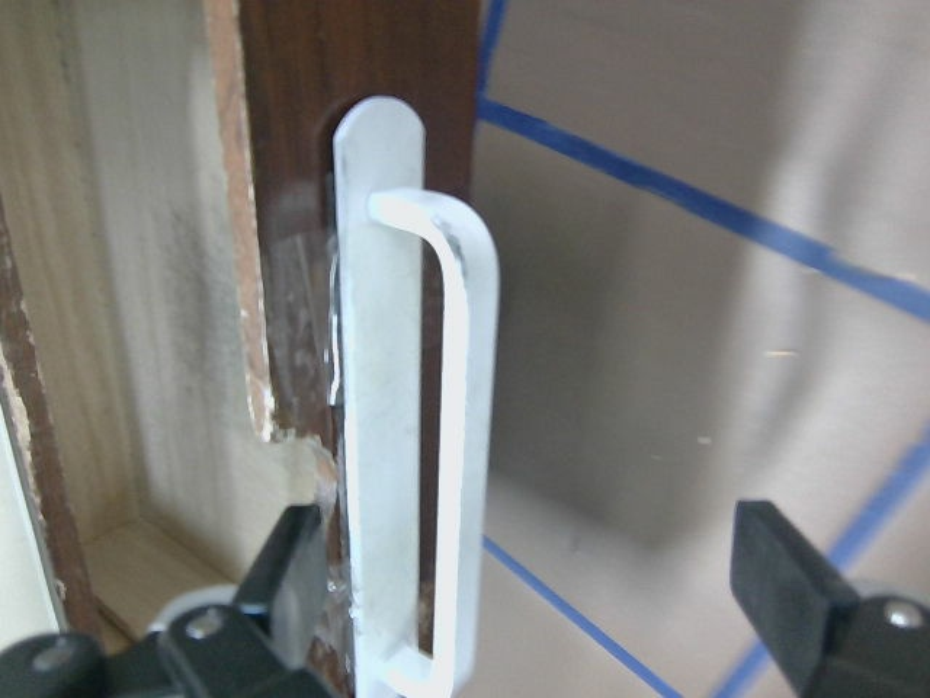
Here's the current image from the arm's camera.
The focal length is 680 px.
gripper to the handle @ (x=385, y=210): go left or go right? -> left
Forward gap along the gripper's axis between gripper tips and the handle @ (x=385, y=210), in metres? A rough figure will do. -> 0.01 m
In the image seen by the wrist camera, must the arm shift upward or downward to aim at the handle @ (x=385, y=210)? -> up
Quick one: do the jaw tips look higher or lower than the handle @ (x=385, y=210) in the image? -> lower
